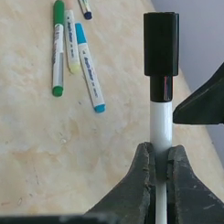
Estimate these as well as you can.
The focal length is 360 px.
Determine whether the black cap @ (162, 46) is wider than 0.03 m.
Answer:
no
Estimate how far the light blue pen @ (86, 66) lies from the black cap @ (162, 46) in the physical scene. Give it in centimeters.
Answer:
32.2 cm
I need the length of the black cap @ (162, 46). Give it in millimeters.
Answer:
23 mm
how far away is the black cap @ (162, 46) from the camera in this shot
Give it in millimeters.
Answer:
130 mm
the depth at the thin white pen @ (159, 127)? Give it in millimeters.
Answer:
138 mm
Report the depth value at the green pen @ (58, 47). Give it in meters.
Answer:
0.398 m
